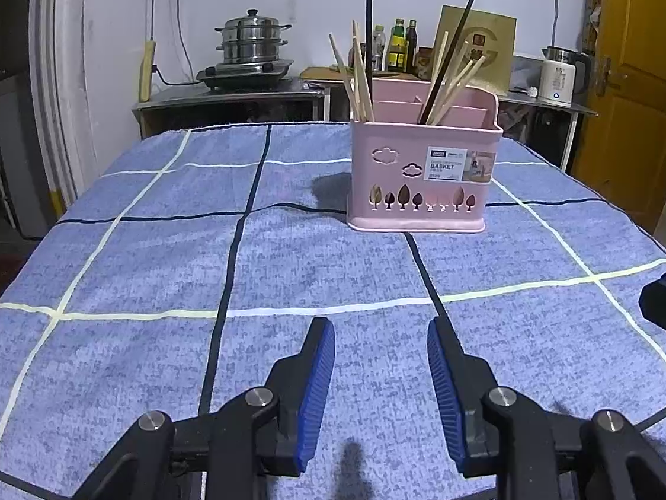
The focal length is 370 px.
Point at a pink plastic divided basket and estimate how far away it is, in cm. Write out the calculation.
Location: (416, 178)
Edge pixels: (352, 153), (494, 159)
Apparent size = √((494 − 352)² + (159 − 153)²) = 142 px
True size ≈ 13.8 cm
Depth = focal length × true size ÷ apparent size = 370 × 13.8 ÷ 142 = 36.0 cm
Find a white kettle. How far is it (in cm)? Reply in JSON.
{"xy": [557, 76], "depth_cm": 122.7}
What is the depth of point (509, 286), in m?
0.299
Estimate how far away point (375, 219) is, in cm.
36.7
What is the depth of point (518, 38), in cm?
154.6
